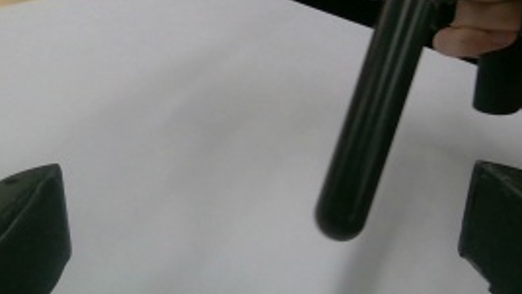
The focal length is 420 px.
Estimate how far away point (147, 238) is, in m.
0.221
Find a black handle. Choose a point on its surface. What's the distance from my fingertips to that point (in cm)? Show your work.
Where the fingertips would meet: at (258, 180), depth ≈ 11.4 cm
Black handle: at (398, 39), depth ≈ 12.7 cm
Ahead = object depth − fingertip depth = 12.7 − 11.4 = 1.3 cm
Right of the fingertips ≈ 4.3 cm
Down from the fingertips ≈ -4.1 cm
Straight-line distance = √(ahead² + right² + down²) = √(1.3² + 4.3² + (-4.1)²) = 6.1 cm
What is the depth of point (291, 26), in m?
0.492
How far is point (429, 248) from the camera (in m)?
0.250
